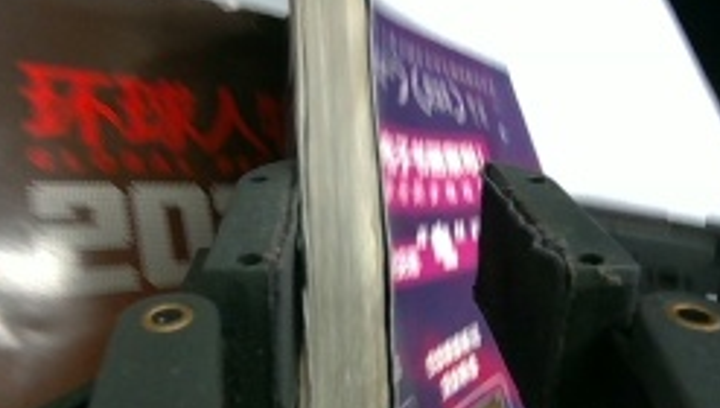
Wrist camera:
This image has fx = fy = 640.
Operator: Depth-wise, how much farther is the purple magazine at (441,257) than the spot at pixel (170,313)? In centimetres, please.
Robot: 10.7
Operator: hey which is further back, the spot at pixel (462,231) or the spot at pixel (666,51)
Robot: spot at pixel (666,51)
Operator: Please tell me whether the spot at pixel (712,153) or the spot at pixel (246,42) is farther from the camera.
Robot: spot at pixel (712,153)
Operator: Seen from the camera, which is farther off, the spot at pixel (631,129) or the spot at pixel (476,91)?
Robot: spot at pixel (631,129)
